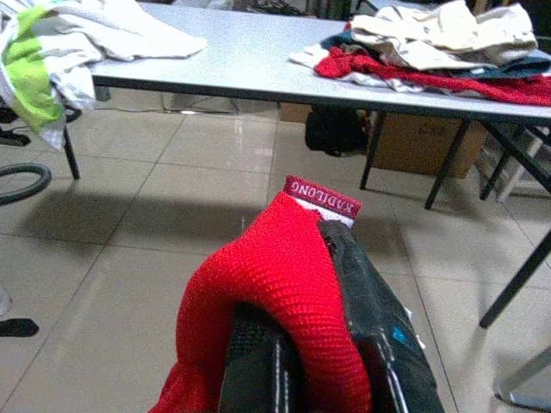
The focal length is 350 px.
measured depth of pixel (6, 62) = 56.5 cm
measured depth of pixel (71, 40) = 61.1 cm
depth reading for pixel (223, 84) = 61.9 cm
